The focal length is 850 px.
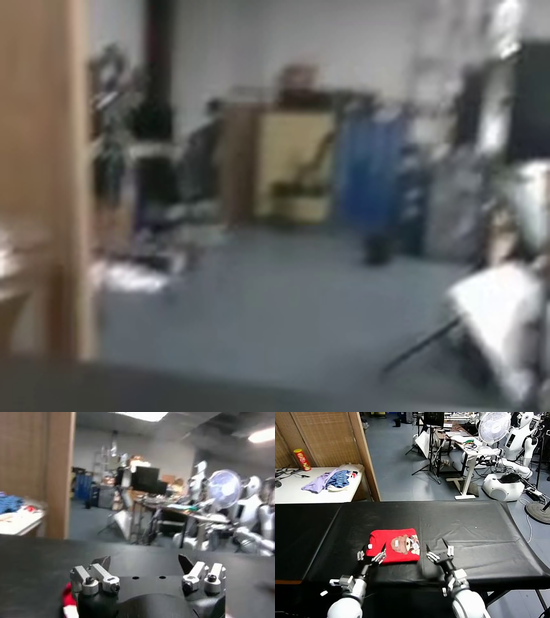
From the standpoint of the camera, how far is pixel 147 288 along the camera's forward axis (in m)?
4.073

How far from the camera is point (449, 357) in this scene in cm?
312.8

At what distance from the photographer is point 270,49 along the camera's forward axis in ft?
21.713

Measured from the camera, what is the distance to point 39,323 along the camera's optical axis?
4.324 feet

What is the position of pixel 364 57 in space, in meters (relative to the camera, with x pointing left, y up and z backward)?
(-0.665, 1.093, -6.470)

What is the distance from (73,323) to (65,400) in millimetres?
837

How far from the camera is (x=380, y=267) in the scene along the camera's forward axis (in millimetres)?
4618

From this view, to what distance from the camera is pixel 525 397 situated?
254.4 centimetres

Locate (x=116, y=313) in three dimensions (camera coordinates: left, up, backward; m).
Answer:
(0.690, -0.469, -3.619)

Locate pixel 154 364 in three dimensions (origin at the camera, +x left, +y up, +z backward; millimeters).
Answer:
(433, -571, -2978)

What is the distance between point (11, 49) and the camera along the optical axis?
1573 mm

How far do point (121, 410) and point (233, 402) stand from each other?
70 mm

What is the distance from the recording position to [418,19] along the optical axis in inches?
250.47

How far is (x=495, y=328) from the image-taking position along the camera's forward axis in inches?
105.64

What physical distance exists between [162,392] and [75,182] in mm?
798
